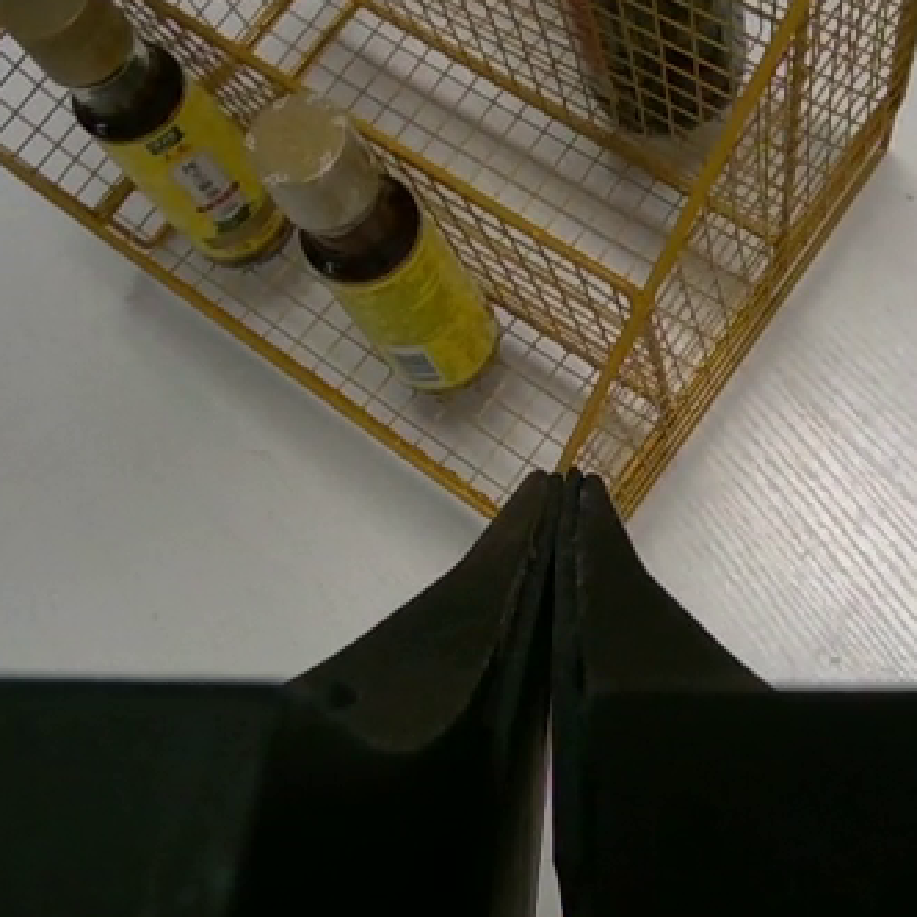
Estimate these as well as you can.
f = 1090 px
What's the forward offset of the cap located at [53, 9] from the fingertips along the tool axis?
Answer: 185 millimeters
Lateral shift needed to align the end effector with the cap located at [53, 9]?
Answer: 150 millimeters left
